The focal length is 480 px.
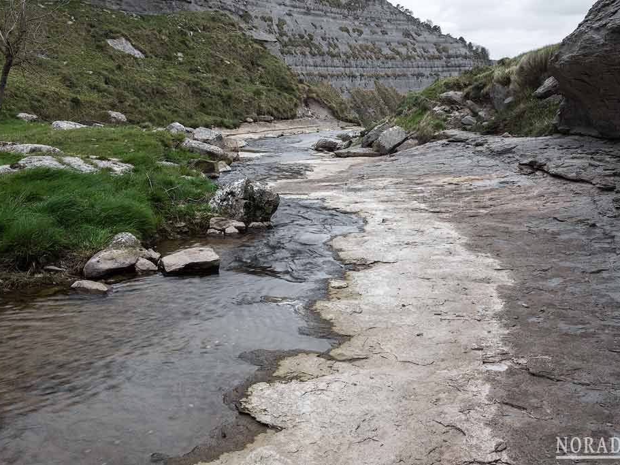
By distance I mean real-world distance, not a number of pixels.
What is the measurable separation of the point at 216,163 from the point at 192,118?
73.0ft

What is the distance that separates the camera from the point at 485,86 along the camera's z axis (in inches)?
870

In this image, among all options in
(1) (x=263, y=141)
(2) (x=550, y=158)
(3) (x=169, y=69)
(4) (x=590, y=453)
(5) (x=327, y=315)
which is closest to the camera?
(4) (x=590, y=453)

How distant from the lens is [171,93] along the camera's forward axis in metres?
39.2

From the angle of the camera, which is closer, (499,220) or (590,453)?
(590,453)

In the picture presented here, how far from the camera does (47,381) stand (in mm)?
4241

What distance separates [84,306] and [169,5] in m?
62.2

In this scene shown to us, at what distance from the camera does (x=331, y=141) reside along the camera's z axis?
91.2ft

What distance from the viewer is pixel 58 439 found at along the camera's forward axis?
346 centimetres

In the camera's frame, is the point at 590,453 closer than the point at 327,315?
Yes

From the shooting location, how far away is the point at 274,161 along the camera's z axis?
21.7 m

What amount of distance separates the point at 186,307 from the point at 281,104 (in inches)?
1900

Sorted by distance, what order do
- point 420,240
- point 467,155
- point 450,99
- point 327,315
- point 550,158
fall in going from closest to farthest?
point 327,315 < point 420,240 < point 550,158 < point 467,155 < point 450,99

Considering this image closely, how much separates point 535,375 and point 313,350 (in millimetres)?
1981

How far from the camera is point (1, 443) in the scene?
3.41 metres

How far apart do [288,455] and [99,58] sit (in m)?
41.6

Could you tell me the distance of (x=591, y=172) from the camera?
1036 centimetres

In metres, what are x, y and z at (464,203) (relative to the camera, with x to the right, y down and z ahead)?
(3.43, -0.65, 10.74)

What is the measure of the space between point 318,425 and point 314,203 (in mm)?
8938

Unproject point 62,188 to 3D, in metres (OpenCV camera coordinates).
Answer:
(-4.59, -0.82, 8.96)

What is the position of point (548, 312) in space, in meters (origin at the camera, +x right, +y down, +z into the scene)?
(2.54, 0.86, 5.17)

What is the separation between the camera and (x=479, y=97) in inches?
887

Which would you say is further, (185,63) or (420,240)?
(185,63)
